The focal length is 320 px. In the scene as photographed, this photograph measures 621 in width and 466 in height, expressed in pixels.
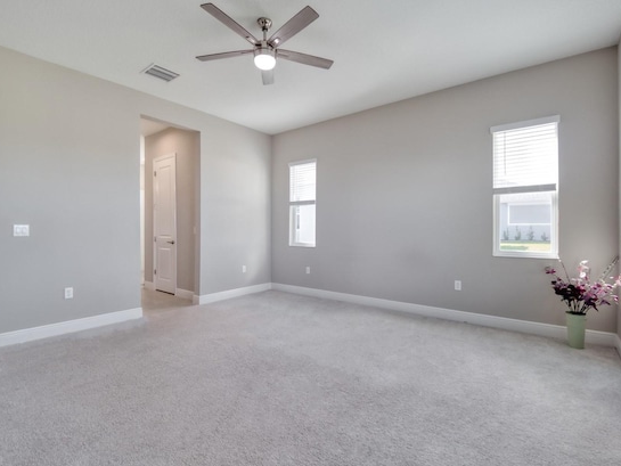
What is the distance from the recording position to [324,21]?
2.74m

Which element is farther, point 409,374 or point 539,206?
point 539,206

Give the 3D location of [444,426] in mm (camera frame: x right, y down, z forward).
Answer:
(796, 1142, 1834)

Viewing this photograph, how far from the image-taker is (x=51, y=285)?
3522mm

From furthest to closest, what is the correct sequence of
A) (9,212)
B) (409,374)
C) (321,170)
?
(321,170) → (9,212) → (409,374)

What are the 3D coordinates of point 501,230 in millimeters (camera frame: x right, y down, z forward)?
(2259, -25, 3675)

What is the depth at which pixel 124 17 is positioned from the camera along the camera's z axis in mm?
2756

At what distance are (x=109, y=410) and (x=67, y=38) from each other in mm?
3292

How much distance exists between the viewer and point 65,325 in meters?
3.59

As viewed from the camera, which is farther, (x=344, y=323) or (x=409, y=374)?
(x=344, y=323)

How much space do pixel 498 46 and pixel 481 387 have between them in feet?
10.3

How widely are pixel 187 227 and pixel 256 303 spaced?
1800 mm

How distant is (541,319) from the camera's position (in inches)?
133

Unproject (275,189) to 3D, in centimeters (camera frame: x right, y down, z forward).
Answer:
(-66, -82, 610)

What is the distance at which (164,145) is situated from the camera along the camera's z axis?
231 inches

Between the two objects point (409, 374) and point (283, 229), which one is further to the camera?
point (283, 229)

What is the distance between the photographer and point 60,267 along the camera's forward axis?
3594 mm

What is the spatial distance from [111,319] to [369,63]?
427 cm

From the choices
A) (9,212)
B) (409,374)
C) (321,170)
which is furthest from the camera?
(321,170)

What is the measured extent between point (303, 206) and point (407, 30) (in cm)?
335

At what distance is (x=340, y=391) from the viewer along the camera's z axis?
2258 mm

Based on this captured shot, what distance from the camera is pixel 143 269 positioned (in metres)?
6.75

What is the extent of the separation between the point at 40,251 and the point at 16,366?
1246 mm
